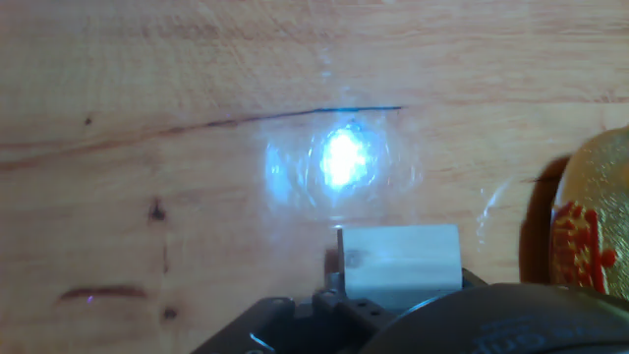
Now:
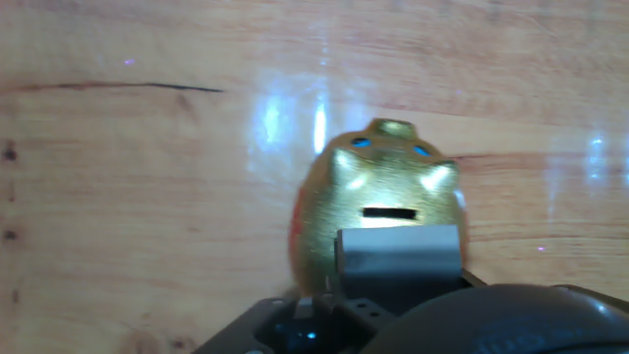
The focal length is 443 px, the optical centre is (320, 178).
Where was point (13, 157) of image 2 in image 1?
[161, 217]
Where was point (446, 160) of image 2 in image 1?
out of view
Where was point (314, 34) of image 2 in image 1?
[502, 28]
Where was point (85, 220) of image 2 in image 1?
[258, 284]
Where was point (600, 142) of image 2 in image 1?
out of view
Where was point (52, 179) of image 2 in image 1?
[211, 238]
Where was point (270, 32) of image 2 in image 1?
[449, 32]
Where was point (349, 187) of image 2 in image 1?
out of view
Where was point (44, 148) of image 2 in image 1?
[198, 202]
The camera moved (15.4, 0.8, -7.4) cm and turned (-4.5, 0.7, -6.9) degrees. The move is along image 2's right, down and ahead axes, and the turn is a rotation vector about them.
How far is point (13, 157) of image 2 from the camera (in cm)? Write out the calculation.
Match in image 1: (161, 217)
Lens distortion: small
Corrected for the turn = (161, 217) rotated by (4.5, -0.7, 6.9) degrees = (154, 163)
Disparity in x = 154 - 13 = 141 px
Pixels from centre = 154 - 320 = -166 px
Depth = (focal length * move right - pixels from centre * move ahead) / disparity = (443 * 15.4 - (-166) * (-7.4)) / 141 = (6822.2 - 1228.4) / 141 = 5593.8 / 141 = 39.7 cm
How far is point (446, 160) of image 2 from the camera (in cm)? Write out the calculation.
Match in image 1: out of view, so can't triangulate
Depth by eye: about 29.9 cm
